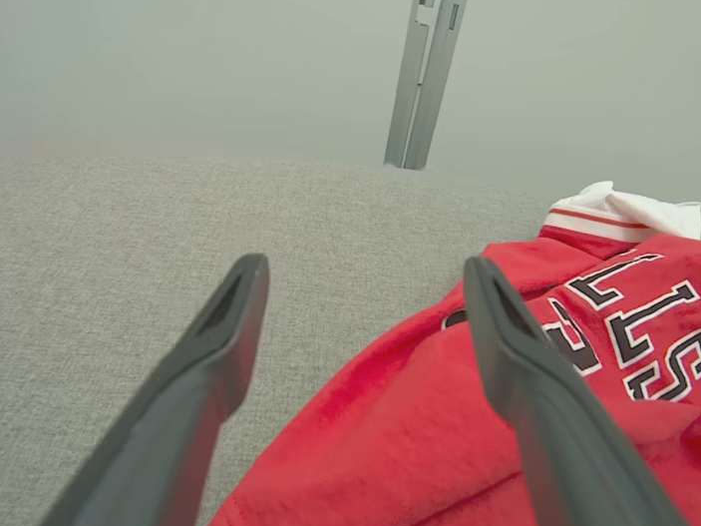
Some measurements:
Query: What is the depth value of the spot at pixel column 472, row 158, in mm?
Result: 833
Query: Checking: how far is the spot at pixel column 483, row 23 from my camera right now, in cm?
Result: 71.2
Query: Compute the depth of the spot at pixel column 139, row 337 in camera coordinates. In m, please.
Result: 0.250
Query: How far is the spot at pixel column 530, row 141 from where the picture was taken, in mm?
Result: 819
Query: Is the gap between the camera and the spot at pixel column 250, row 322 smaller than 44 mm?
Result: no
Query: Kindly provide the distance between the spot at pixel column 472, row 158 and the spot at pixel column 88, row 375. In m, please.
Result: 0.731
